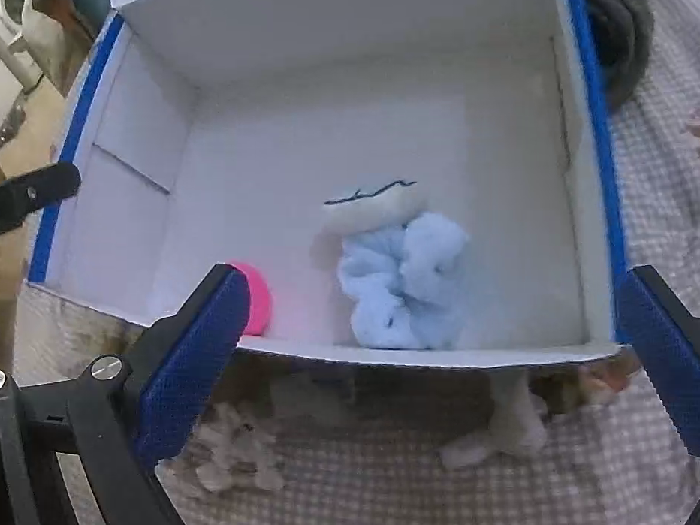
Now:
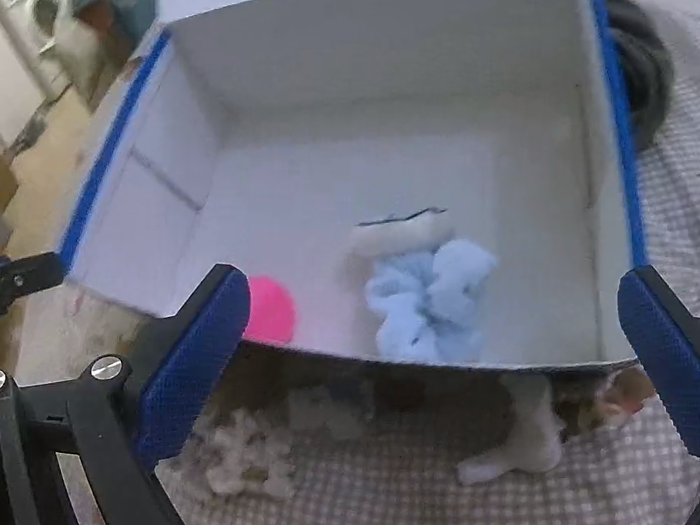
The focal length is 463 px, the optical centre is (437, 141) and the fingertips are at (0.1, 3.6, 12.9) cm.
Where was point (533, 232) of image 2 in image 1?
[509, 199]
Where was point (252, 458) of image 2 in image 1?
[239, 452]
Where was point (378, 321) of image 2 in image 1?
[352, 303]
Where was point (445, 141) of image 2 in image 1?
[414, 105]
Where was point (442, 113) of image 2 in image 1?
[409, 75]
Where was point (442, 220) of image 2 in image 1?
[412, 192]
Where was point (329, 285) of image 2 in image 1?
[301, 266]
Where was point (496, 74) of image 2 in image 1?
[466, 31]
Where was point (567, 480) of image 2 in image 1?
[552, 463]
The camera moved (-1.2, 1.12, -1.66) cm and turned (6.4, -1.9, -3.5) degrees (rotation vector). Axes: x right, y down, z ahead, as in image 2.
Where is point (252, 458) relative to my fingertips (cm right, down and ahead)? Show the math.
In image 1: (239, 452)
Lens distortion: large, but it has little effect on this depth
With the camera's turn undone = (239, 452) rotated by (-6.4, 1.9, 3.5) degrees = (219, 514)
Disparity in y = 514 − 458 = 56 px
Pixels from centre = 514 − 141 = 373 px
Depth = (focal length × move down − pixels from centre × move ahead) ÷ disparity = (463 × 1.12 − 373 × (-1.66)) ÷ 56 = (518.56 − (-619.18)) ÷ 56 = 1137.74 ÷ 56 = 20.3 cm
Right of the camera ≈ -10.5 cm
Down from the camera ≈ 18.1 cm
Offset = (right, down, depth) − fingertips = (-10.5, 18.1, 20.3) − (0.1, 3.6, 12.9) = (-10.6, 14.5, 7.4) cm
Between the fingers? no
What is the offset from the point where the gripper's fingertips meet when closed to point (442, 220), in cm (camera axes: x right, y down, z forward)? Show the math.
In image 1: (412, 192)
Lens distortion: small
With the camera's turn undone = (412, 192) rotated by (-6.4, 1.9, 3.5) degrees = (422, 244)
Disparity in y = 244 − 220 = 24 px
Pixels from centre = 244 − 141 = 103 px
Depth = (focal length × move down − pixels from centre × move ahead) ÷ disparity = (463 × 1.12 − 103 × (-1.66)) ÷ 24 = (518.56 − (-170.98)) ÷ 24 = 689.54 ÷ 24 = 28.7 cm
Right of the camera = (x − centre x) × depth ÷ focal length = (442 − 437) × 28.7 ÷ 463 = 0.3 cm
Down from the camera = (y − centre y) × depth ÷ focal length = (220 − 141) × 28.7 ÷ 463 = 4.9 cm
Offset = (right, down, depth) − fingertips = (0.3, 4.9, 28.7) − (0.1, 3.6, 12.9) = (0.2, 1.3, 15.8) cm
Between the fingers? no
